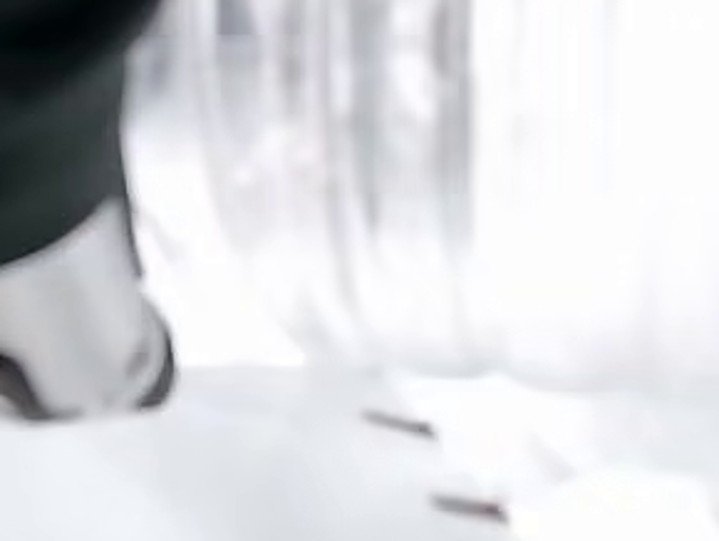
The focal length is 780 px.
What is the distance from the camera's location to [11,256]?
81 mm

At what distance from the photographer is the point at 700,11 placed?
101mm

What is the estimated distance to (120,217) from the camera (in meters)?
0.093

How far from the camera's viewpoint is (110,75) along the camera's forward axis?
0.230 ft

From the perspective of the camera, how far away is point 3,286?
0.086 m

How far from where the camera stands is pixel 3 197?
72 mm

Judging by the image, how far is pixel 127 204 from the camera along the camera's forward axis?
9.6 centimetres
